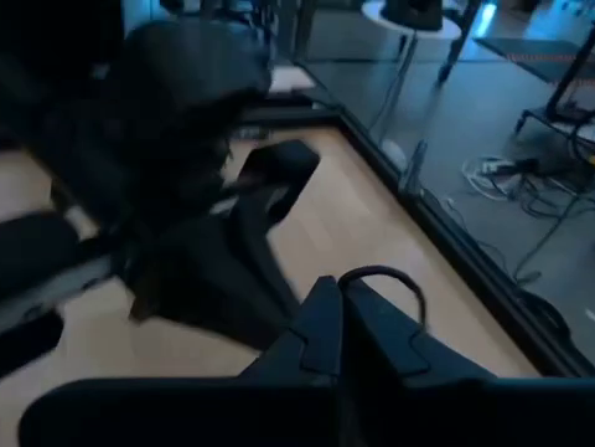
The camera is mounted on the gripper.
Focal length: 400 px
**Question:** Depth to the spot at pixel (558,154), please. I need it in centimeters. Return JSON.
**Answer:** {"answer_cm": 226.4}

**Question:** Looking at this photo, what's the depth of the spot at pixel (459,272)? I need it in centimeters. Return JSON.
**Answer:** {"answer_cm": 39.5}

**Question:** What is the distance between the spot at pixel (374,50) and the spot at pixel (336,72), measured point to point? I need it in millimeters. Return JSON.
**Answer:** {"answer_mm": 586}

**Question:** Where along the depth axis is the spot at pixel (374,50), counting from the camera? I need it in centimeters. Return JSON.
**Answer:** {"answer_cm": 292.8}

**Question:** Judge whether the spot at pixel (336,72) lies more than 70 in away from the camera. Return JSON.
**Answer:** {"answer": true}

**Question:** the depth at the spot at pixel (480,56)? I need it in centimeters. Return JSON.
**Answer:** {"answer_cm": 331.1}

